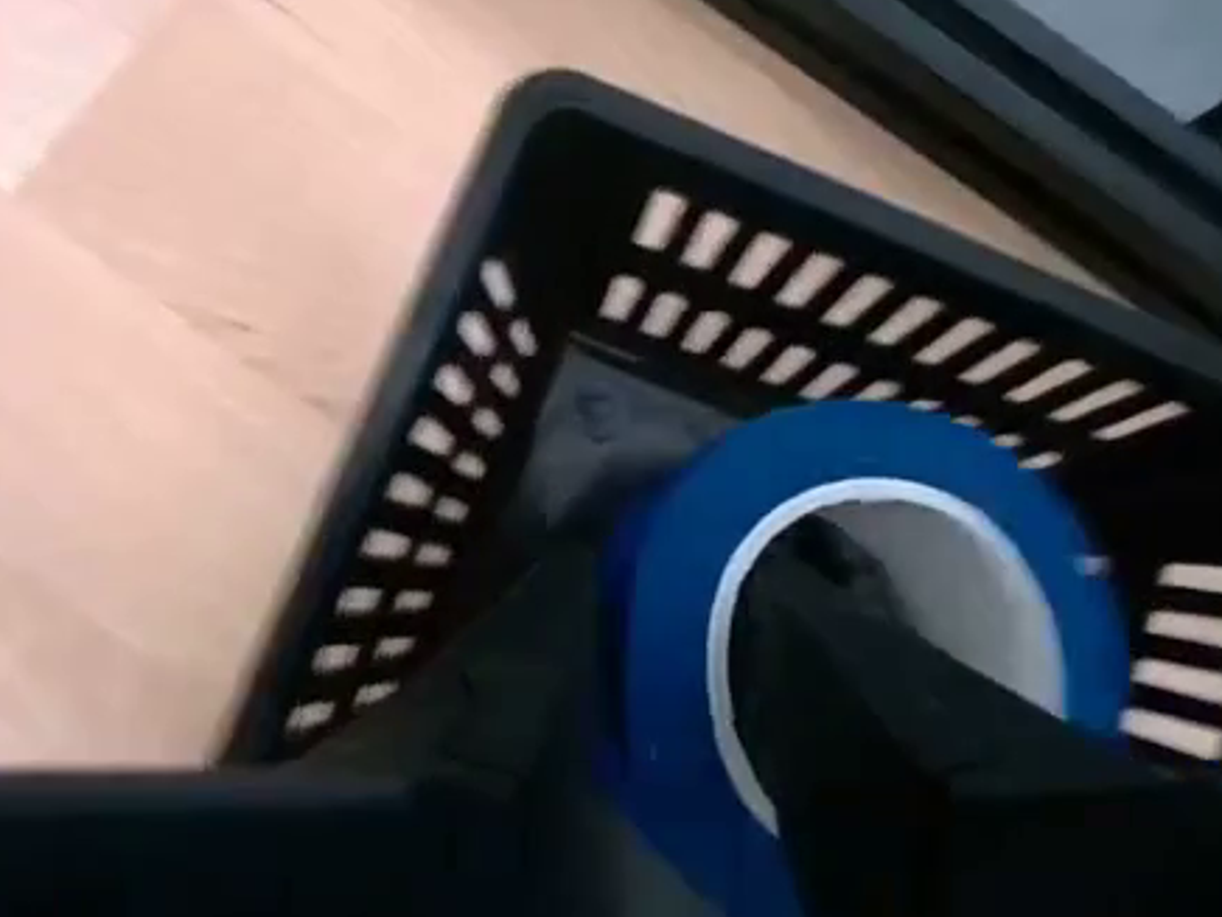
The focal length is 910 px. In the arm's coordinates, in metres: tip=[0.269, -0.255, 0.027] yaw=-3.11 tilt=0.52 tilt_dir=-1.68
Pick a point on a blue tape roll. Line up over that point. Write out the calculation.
Blue tape roll: pixel (873, 464)
Spot straight below the gripper: (675, 586)
Error right in the picture ≈ 0.022 m
Error up in the picture ≈ 0.014 m
Picture right, in the arm's axes = (cos(yaw), sin(yaw)) = (cos(-3.11), sin(-3.11)) = (-1.000, -0.032)
Picture up, in the arm's axes = (-sin(yaw), cos(yaw)) = (0.032, -1.000)
Move = error right · picture right + error up · picture up = 0.022 · (-1.000, -0.032) + 0.014 · (0.032, -1.000) = (-0.022, -0.015) m
New position = tip + move = (0.269, -0.255) + (-0.022, -0.015) = (0.247, -0.270) m
Length of the move = √((-0.022)² + (-0.015)²) = 0.027 m
Already lined up (within 0.02 m)? 0.027 ≥ 0.02, so no
